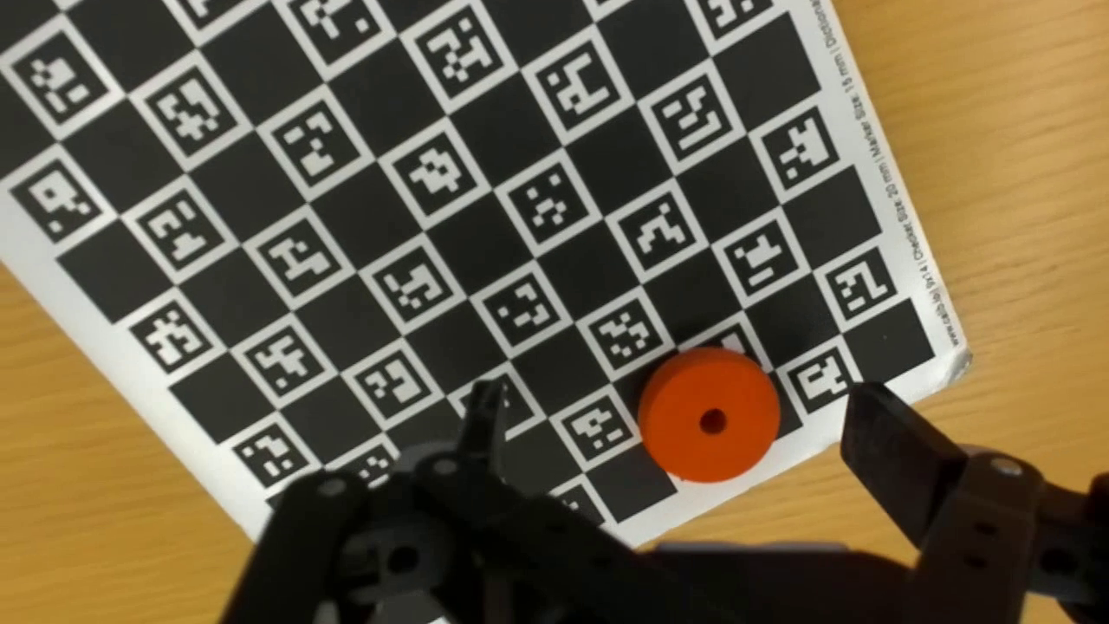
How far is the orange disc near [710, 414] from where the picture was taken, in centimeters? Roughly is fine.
17 centimeters.
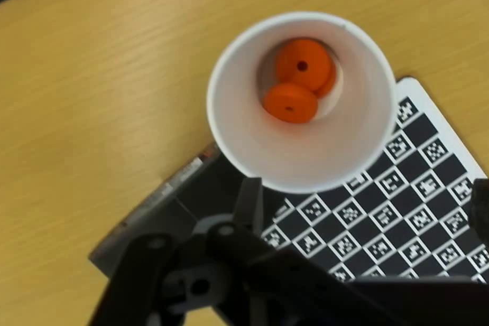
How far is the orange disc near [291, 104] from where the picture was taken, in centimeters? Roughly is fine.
26 centimeters.
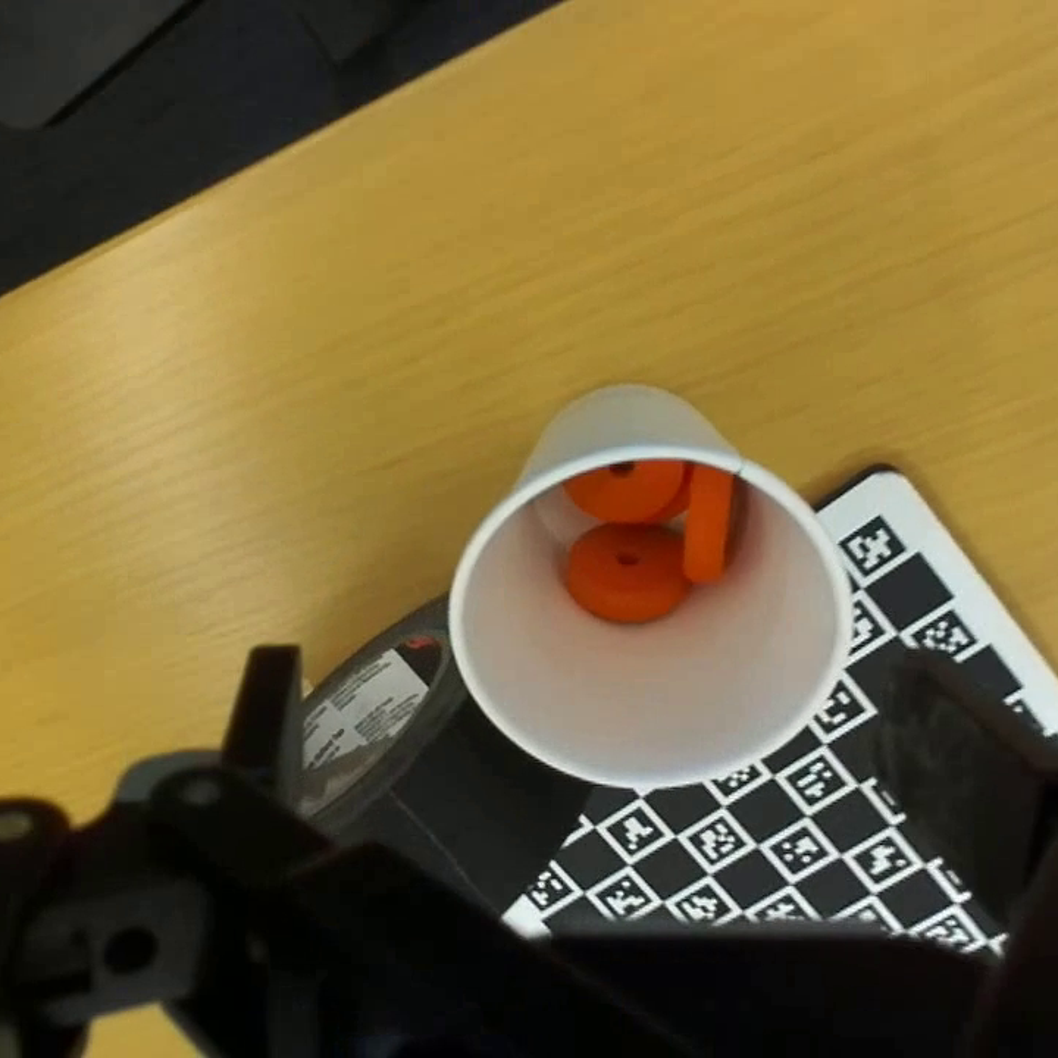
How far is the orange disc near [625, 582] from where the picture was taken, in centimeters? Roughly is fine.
32 centimeters.
